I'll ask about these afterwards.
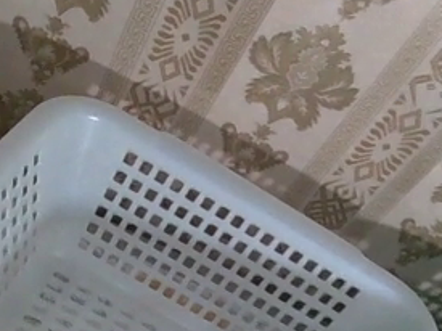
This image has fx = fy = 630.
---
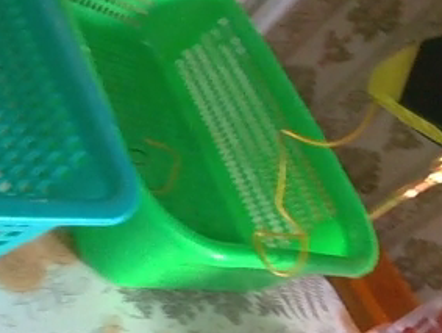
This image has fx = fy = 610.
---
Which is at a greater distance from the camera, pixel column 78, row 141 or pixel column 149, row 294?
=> Pixel column 149, row 294
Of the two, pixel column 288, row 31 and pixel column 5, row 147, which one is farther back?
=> Pixel column 288, row 31
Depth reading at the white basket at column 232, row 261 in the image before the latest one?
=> 38.9 centimetres
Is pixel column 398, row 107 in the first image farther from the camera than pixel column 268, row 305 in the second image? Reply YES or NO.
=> NO
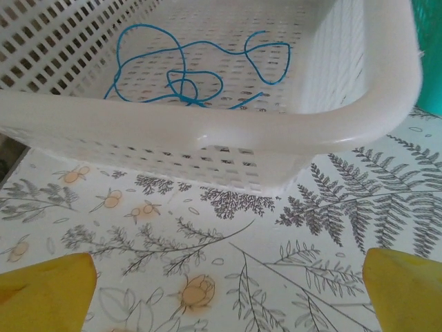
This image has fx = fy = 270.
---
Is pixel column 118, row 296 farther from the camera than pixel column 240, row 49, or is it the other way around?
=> Pixel column 240, row 49
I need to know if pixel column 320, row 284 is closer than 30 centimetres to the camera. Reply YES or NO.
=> YES
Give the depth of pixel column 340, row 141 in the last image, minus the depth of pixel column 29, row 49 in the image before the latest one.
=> -28.8 centimetres
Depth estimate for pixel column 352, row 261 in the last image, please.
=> 15.2 centimetres
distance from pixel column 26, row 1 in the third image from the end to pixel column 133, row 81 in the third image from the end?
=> 7.6 centimetres
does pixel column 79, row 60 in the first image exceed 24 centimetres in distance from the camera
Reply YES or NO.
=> YES
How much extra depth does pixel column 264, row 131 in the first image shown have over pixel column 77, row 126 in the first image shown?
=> 5.8 centimetres
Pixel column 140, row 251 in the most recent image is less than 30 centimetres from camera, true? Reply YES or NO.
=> YES
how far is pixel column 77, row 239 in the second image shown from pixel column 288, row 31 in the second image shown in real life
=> 55.5 centimetres
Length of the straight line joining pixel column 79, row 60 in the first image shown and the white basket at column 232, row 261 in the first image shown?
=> 15.6 centimetres
